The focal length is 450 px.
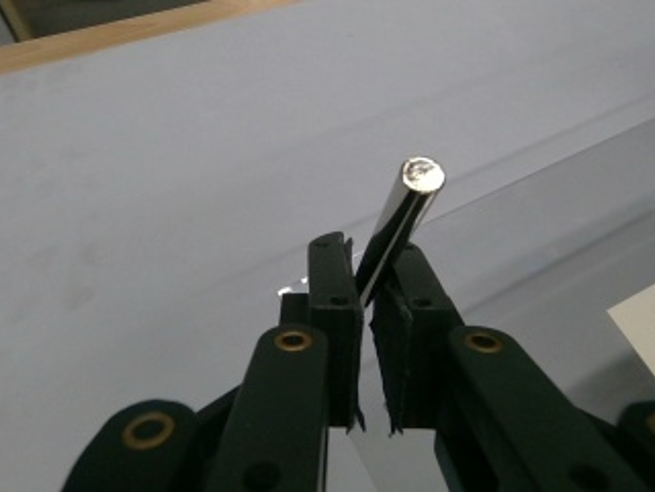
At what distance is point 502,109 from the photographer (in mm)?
290

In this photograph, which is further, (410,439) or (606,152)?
(606,152)

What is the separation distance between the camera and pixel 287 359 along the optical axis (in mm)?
67

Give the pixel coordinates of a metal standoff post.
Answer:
(402,218)

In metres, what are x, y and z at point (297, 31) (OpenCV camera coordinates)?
(-0.022, -0.159, 0.329)

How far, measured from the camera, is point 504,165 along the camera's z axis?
0.259m

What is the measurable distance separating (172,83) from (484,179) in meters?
0.203

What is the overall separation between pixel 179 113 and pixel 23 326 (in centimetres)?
14.7

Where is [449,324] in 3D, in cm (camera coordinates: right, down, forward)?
(2.1, 1.4, 7.9)

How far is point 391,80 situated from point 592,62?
15.5 centimetres

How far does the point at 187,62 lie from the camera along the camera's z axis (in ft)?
0.978

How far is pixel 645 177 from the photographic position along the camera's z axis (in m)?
0.261

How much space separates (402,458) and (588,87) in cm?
28.3

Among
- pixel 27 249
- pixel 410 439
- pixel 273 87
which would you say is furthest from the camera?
pixel 273 87

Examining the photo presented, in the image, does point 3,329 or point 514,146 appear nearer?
point 3,329

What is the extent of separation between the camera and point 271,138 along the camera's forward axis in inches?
10.22

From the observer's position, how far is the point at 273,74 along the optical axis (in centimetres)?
29.6

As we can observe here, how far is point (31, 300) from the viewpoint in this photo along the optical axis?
19.0 cm
